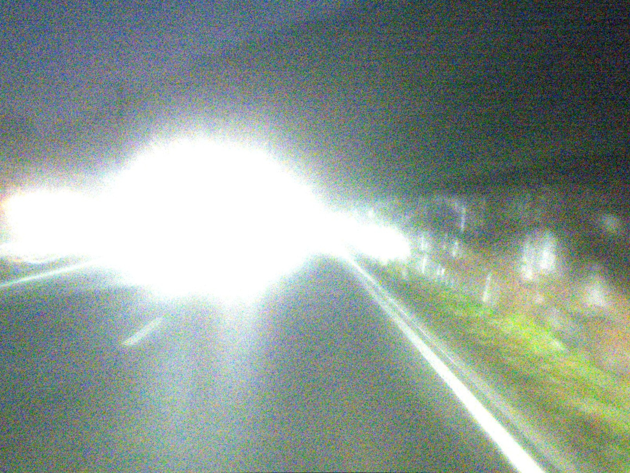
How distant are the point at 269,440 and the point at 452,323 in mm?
8585

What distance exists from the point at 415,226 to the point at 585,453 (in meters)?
26.5

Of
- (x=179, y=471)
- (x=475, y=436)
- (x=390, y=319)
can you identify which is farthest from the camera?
(x=390, y=319)

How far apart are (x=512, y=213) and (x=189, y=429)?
9.93 meters

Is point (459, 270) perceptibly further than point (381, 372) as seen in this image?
Yes

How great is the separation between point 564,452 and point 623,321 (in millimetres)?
2969

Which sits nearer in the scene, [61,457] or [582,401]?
[61,457]

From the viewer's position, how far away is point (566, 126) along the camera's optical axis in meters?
41.8

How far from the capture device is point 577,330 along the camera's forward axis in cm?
1292

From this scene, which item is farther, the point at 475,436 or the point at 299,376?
the point at 299,376

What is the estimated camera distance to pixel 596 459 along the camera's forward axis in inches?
325

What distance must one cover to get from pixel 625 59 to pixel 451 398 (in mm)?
21925

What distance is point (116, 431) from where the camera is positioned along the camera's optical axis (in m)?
9.41

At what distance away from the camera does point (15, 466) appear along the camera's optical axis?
8188mm

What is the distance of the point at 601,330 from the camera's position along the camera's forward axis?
472 inches

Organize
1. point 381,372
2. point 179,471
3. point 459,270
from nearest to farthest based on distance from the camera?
point 179,471
point 381,372
point 459,270

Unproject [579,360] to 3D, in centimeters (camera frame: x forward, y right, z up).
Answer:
(1237, 243, -112)

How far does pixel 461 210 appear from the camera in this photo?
25098 millimetres

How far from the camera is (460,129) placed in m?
61.4

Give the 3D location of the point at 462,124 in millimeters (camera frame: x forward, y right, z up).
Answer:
(61142, 6695, 5025)

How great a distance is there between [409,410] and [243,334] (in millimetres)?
6328

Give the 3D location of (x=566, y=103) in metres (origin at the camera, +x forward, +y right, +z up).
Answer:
(41.25, 7.68, 4.04)

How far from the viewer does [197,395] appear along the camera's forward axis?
11.5 meters
